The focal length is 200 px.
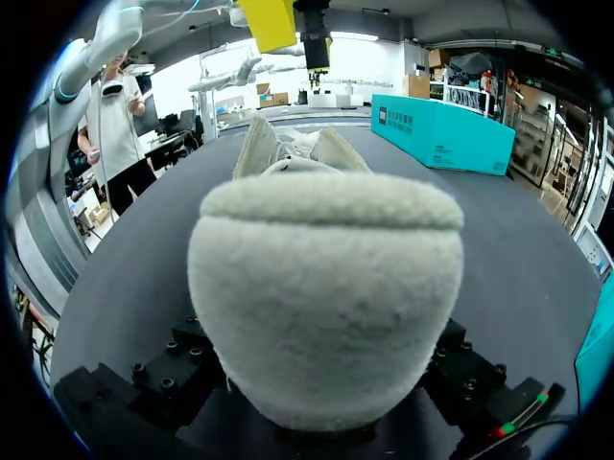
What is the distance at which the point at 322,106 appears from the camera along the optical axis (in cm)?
165.1

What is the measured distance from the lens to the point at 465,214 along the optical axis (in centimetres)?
22.2

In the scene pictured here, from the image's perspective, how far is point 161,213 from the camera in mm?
257

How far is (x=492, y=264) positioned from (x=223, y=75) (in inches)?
79.17

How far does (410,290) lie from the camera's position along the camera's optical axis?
4.2cm

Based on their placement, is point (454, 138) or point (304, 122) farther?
point (304, 122)

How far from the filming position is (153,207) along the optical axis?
280 millimetres

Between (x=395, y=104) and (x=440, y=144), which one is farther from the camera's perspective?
(x=395, y=104)

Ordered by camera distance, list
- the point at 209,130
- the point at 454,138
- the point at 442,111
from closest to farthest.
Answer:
1. the point at 442,111
2. the point at 454,138
3. the point at 209,130

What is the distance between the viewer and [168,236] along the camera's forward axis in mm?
209

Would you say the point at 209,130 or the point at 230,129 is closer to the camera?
the point at 230,129

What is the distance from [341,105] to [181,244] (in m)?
1.96

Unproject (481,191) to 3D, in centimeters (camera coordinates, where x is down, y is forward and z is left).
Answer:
(-8.4, 28.0, -29.9)

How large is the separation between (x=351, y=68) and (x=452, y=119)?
15.107ft

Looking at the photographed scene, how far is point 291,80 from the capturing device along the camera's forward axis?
3.20 meters

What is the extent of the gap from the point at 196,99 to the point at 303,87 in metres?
2.54

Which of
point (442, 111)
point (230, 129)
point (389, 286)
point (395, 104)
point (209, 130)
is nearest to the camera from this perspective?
point (389, 286)

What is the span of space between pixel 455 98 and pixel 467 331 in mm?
4067

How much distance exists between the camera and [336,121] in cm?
101.2

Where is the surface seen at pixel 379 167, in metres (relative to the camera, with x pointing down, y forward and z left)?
(-0.125, 0.338, -0.107)

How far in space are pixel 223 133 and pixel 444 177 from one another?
47.37 inches

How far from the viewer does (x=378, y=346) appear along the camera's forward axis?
0.04 meters

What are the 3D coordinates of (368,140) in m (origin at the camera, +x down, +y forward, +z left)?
(-0.268, 0.508, -0.136)
